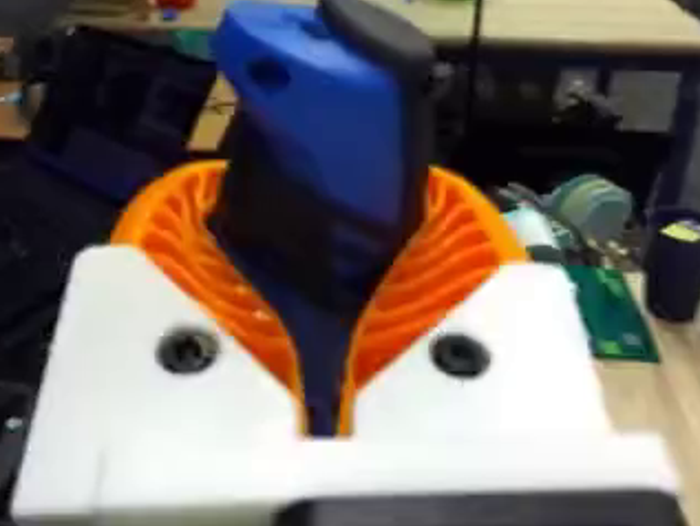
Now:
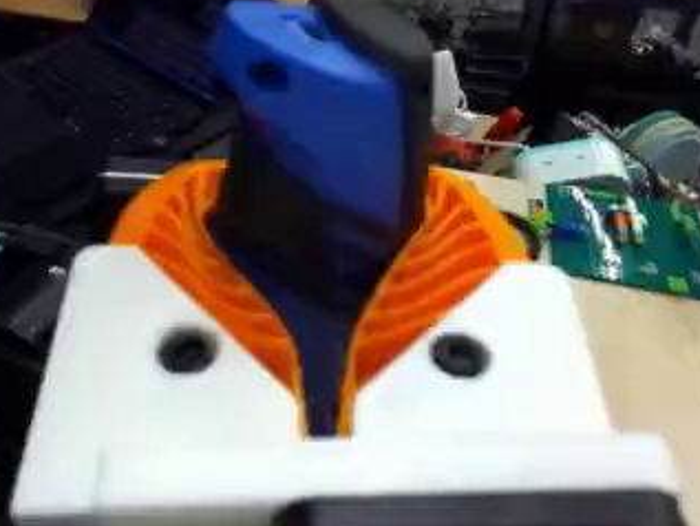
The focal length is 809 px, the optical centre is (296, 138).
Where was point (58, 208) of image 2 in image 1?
[11, 336]
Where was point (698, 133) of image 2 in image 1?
[619, 193]
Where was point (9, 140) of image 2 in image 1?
out of view
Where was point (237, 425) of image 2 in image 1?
on the gripper
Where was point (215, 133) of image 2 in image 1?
hidden
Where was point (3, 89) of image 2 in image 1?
out of view
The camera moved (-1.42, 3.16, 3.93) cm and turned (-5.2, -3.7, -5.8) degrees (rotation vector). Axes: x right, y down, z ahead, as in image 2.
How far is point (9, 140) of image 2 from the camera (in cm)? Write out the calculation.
Same point in image 1: out of view, so can't triangulate
Depth by eye ≈ 93.3 cm
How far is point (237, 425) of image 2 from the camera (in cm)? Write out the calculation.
Same point in image 1: it moves with the camera, so can't triangulate
Depth by eye ≈ 9.8 cm
